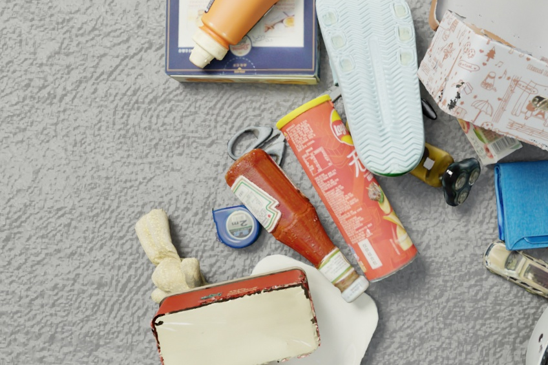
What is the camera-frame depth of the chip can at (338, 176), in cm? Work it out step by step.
Opposite edges: (300, 105), (397, 271)
Physical size parallel to the image plane ≈ 22.2 cm
Size in the image = sqrt((397 - 300)^2 + (271 - 105)^2) = 192 px
Focal length ≈ 590 px
Depth = focal length * physical size / size in the image = 590 * 22.2 / 192 = 68.2 cm
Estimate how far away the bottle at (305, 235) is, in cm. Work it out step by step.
Opposite edges: (237, 159), (360, 295)
Physical size parallel to the image plane ≈ 21.1 cm
Size in the image = sqrt((360 - 237)^2 + (295 - 159)^2) = 183 px
Depth = focal length * physical size / size in the image = 590 * 21.1 / 183 = 68.0 cm
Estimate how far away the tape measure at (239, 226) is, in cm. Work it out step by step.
Opposite edges: (215, 226), (261, 226)
Physical size parallel to the image plane ≈ 5.6 cm
Size in the image = 261 - 215 = 46 px
Depth = focal length * physical size / size in the image = 590 * 5.6 / 46 = 71.8 cm
